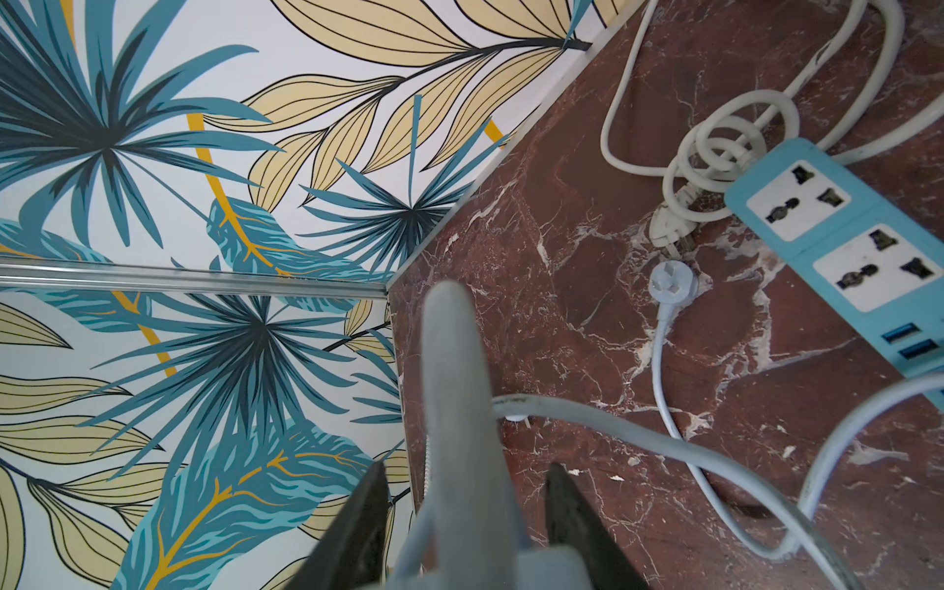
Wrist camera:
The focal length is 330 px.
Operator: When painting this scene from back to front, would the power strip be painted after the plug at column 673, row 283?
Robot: Yes.
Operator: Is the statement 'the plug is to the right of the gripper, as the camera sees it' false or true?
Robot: True.
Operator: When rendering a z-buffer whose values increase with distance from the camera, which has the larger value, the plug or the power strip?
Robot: The plug.
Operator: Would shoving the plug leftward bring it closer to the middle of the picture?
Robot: Yes.
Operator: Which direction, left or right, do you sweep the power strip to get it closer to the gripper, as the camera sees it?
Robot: Left.
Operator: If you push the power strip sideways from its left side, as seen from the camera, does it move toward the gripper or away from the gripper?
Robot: Away from the gripper.
